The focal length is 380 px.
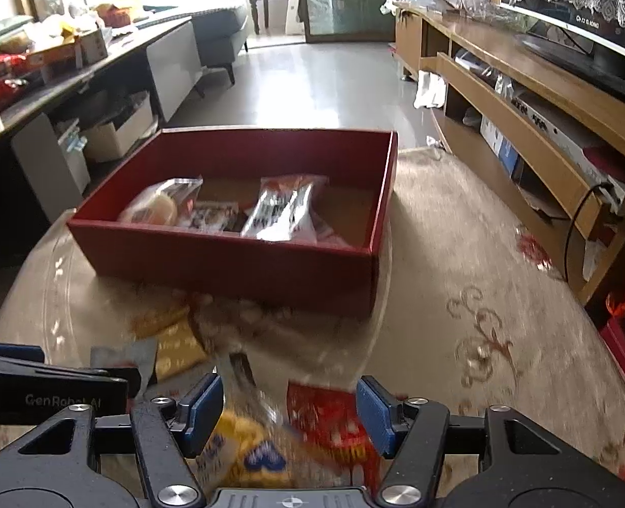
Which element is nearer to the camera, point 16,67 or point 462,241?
point 462,241

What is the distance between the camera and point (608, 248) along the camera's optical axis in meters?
0.36

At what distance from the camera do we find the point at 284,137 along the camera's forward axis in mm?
382

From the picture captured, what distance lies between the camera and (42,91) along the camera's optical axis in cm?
60.4

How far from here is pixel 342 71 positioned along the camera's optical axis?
66.74 inches

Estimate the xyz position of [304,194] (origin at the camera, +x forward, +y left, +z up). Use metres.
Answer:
(0.330, 0.007, 0.052)

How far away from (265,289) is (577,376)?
252 millimetres

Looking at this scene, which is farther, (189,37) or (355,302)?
(189,37)

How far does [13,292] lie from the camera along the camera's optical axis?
1.081 feet

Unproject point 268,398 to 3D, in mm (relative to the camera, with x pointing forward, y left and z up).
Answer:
(236, 29, -95)

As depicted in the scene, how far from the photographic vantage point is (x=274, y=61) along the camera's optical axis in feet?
6.33

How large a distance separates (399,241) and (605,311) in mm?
339

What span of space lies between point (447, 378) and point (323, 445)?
0.10 m

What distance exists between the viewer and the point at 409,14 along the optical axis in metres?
1.20

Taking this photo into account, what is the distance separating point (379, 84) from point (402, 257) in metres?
1.42

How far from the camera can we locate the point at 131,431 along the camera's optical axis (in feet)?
0.25

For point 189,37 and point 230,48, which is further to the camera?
point 230,48
